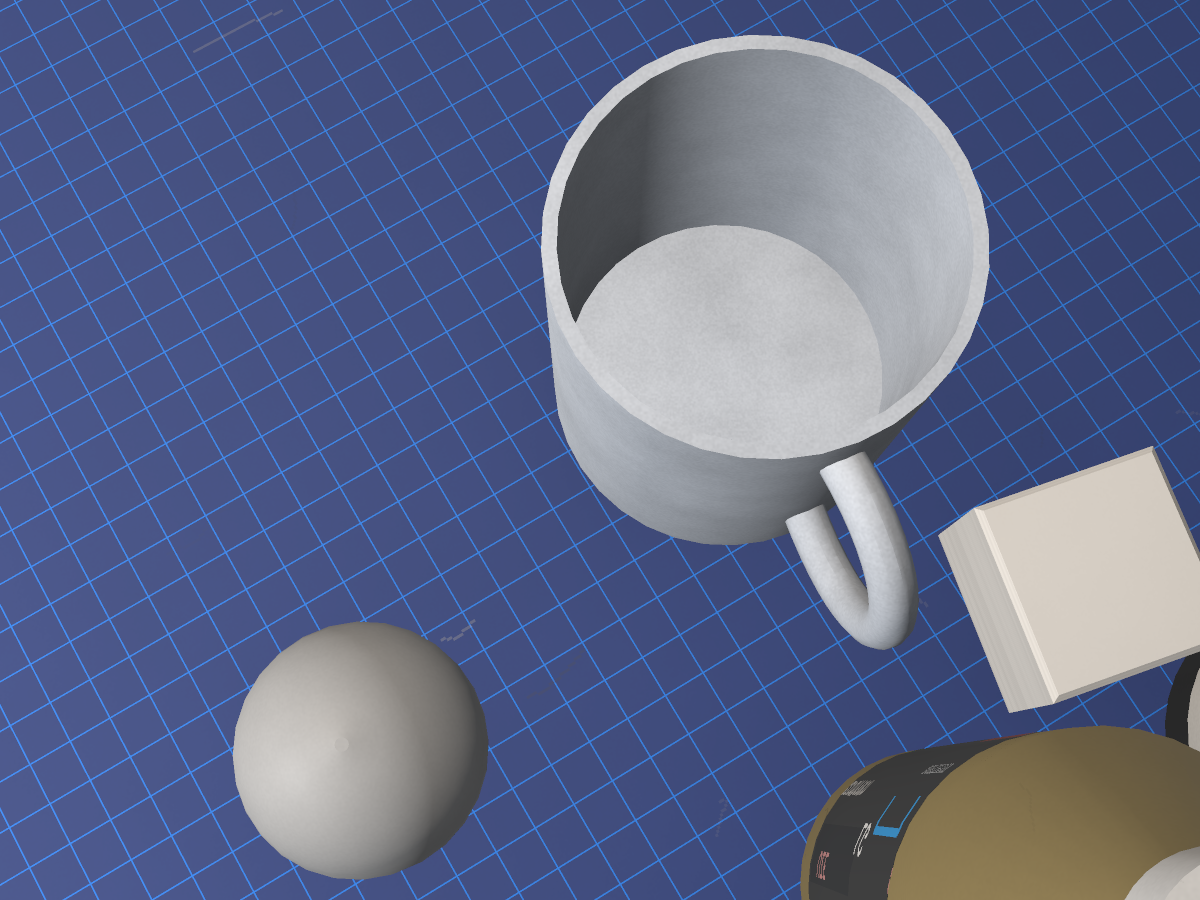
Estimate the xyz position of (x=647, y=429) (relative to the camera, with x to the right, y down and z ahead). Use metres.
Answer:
(0.009, -0.004, 0.292)

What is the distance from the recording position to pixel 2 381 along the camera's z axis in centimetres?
39.4

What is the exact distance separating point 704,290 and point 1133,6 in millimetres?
144

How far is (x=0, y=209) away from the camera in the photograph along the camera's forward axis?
0.40m

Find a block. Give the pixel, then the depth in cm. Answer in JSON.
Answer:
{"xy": [1079, 580], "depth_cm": 34.3}

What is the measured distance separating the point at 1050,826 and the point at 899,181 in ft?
0.50

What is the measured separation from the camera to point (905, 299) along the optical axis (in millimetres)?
358

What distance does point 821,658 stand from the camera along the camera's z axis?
37.9 cm

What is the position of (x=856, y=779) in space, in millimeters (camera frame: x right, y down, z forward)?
(60, 77, 358)

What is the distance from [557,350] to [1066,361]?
15.1 centimetres

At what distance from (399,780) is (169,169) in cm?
18.2

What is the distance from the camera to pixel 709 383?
15.37 inches

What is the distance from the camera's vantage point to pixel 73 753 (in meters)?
0.37

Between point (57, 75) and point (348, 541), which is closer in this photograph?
point (348, 541)

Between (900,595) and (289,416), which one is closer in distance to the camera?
(900,595)

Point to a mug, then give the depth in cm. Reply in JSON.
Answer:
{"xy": [762, 301], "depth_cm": 39.5}

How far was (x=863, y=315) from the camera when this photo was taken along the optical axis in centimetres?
39.5

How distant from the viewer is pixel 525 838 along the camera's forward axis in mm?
370

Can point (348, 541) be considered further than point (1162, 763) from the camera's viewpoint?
Yes
